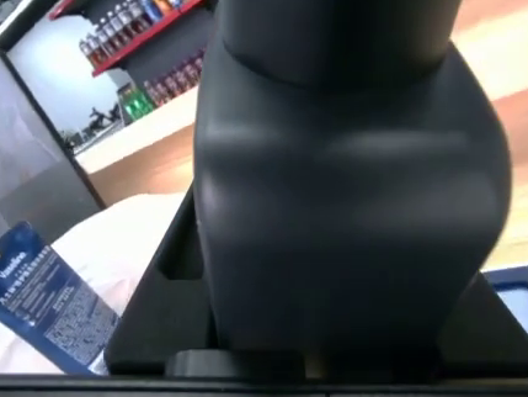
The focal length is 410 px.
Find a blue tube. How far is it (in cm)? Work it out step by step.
Location: (22, 285)
Edge pixels: (21, 336), (79, 278)
Size in the image = √((79 − 21)² + (336 − 278)²) = 82 px
Real size ≈ 6.6 cm
Depth = focal length × real size / size in the image = 410 × 6.6 / 82 = 33.0 cm
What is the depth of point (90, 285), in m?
0.404
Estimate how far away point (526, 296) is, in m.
0.187
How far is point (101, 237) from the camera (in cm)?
41.5
